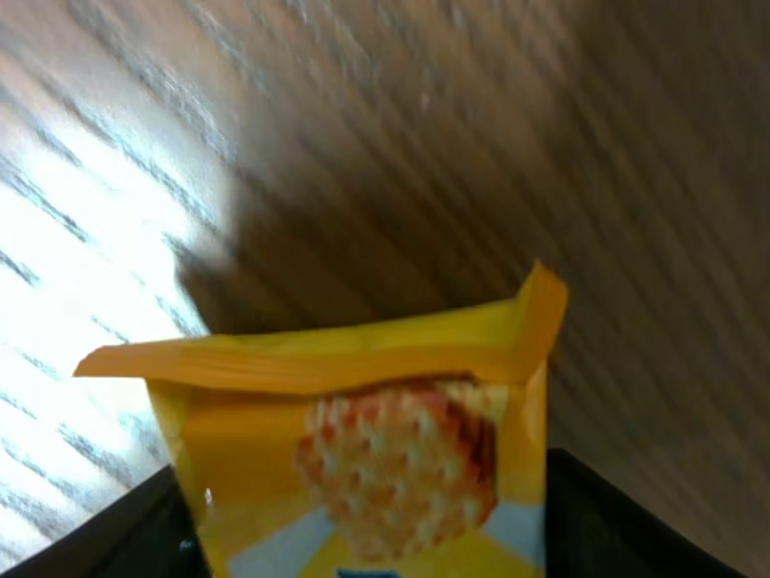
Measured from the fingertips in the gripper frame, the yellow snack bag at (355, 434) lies 0.1cm to the left, 2.6cm up and 1.8cm back.
